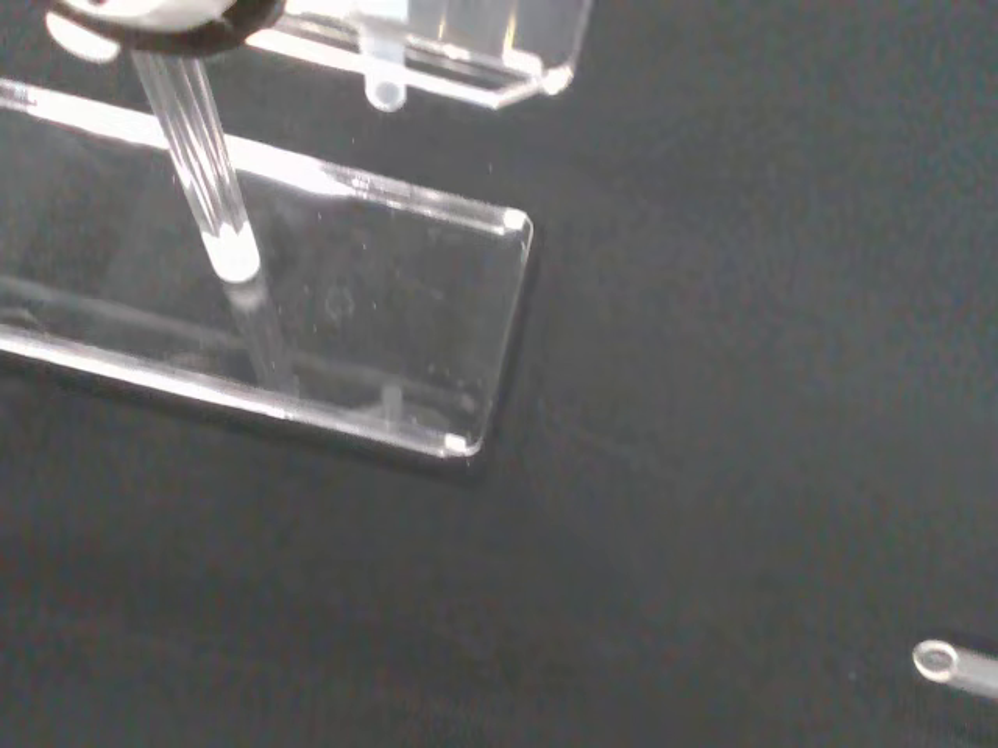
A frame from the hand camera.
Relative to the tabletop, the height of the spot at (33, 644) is 0cm.
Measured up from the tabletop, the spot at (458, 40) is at 18cm.
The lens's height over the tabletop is 32cm.
